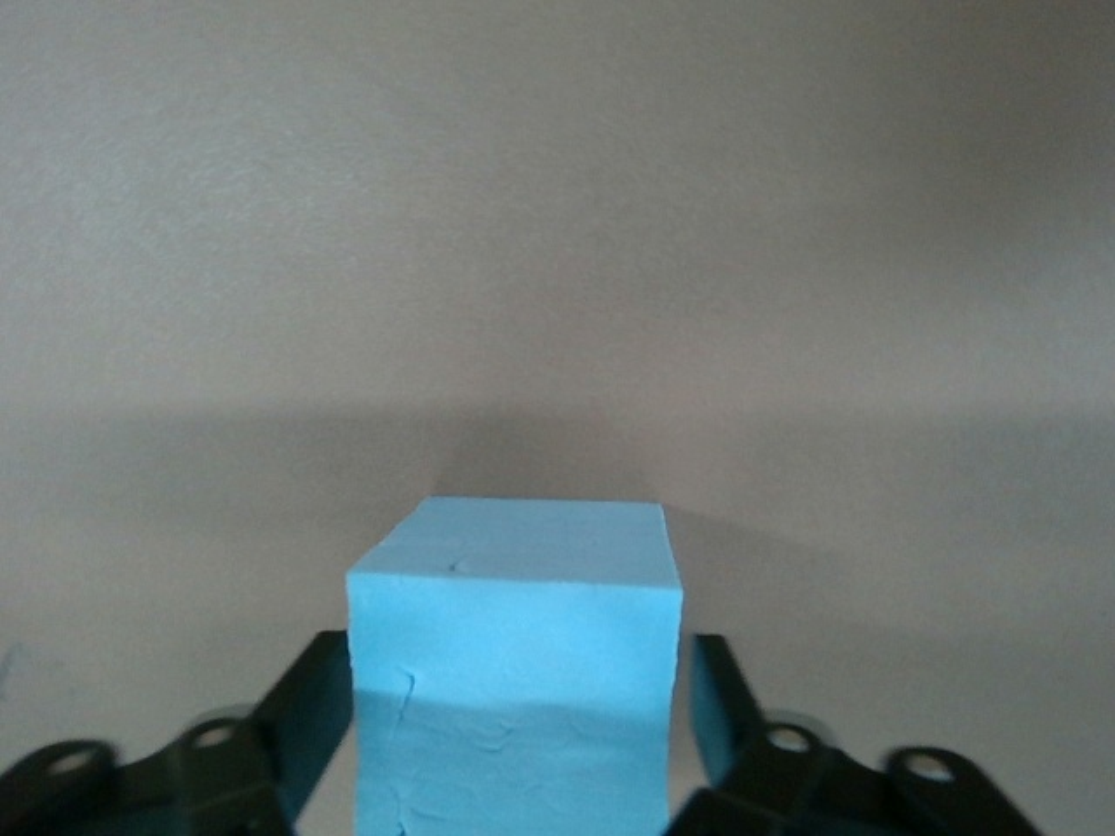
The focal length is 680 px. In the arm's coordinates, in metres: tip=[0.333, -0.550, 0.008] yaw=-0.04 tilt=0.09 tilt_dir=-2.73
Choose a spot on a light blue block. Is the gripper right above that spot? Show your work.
Light blue block: pixel (516, 622)
Where the gripper would land: (520, 680)
Offset right in the image ≈ 0.006 m
Offset up in the image ≈ 0.033 m
Image right, in the arm's axes = (cos(yaw), sin(yaw)) = (cos(-0.04), sin(-0.04)) = (0.999, -0.040)
Image up, in the arm's axes = (-sin(yaw), cos(yaw)) = (0.040, 0.999)
Move = offset right · image right + offset up · image up = 0.006 · (0.999, -0.040) + 0.033 · (0.040, 0.999) = (0.007, 0.033) m
Goal = tip + move = (0.333, -0.550) + (0.007, 0.033) = (0.340, -0.517) m
Length of the move = √(0.007² + 0.033²) = 0.034 m
Lined up (within 0.02 m)? 0.034 ≥ 0.02, so no
